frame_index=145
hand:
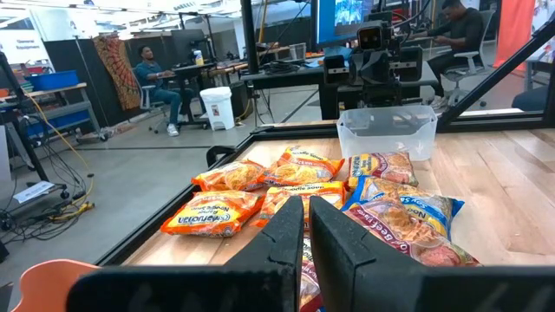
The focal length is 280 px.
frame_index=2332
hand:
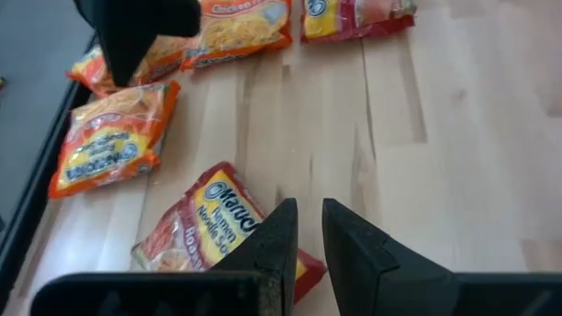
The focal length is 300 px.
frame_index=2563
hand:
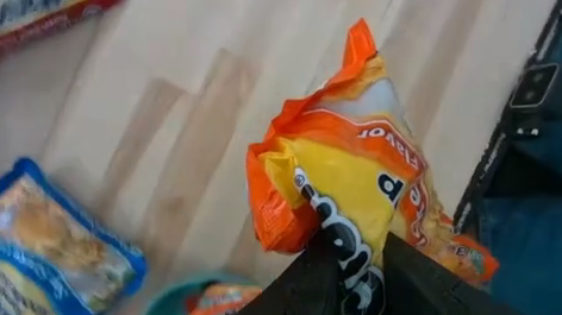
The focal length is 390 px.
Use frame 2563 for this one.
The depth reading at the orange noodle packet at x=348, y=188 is 10 centimeters.
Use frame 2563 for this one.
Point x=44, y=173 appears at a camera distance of 36 centimeters.
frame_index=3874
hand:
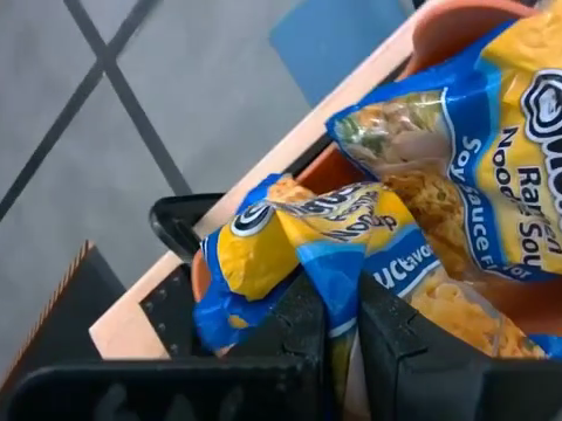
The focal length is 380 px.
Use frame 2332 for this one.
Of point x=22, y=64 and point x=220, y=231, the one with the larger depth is point x=22, y=64.
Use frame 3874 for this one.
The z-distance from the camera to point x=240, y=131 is 127 centimeters.
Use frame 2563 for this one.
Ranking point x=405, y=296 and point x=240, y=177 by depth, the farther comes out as point x=240, y=177.
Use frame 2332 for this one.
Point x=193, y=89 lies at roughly 35 centimeters from the camera.
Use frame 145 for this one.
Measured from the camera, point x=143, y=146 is 407 centimeters away.
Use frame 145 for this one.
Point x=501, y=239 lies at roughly 34 centimeters from the camera.
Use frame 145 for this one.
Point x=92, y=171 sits 338 centimeters from the camera.
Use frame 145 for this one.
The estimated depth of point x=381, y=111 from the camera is 58 centimeters.
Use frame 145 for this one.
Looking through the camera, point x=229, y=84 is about 494 centimeters away.
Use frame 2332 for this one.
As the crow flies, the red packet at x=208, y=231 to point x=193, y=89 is 19 centimeters.
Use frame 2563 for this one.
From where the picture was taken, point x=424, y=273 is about 7 centimeters away.
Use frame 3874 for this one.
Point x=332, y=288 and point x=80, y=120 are 185 centimeters apart.
